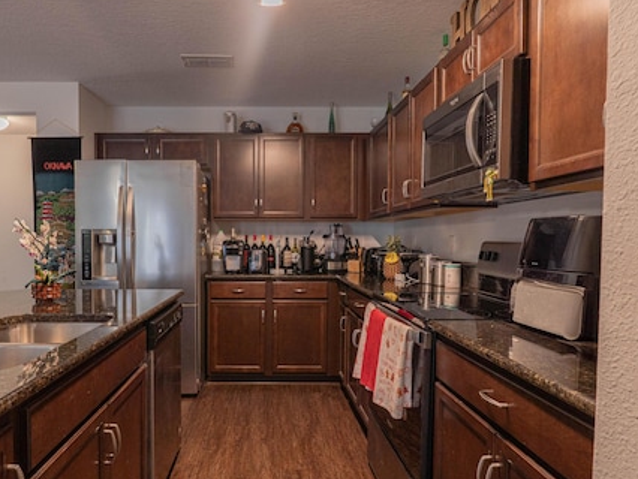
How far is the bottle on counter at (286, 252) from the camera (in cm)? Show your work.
Opposite edges: (286, 236), (286, 273)
True span ≈ 34.4 cm
Span in the image = 273 − 236 = 37 px
Focal length ≈ 470 px
Depth = focal length × true span / span in the image = 470 × 34.4 / 37 = 437.0 cm
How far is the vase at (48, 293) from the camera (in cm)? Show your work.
Opposite edges: (31, 291), (62, 292)
True span ≈ 13.9 cm
Span in the image = √((62 − 31)² + (292 − 291)²) = 31 px
Depth = focal length × true span / span in the image = 470 × 13.9 / 31 = 210.7 cm
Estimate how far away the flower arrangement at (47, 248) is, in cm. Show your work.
Opposite edges: (46, 220), (46, 284)
True span ≈ 28.5 cm
Span in the image = 284 − 220 = 64 px
Depth = focal length × true span / span in the image = 470 × 28.5 / 64 = 209.3 cm
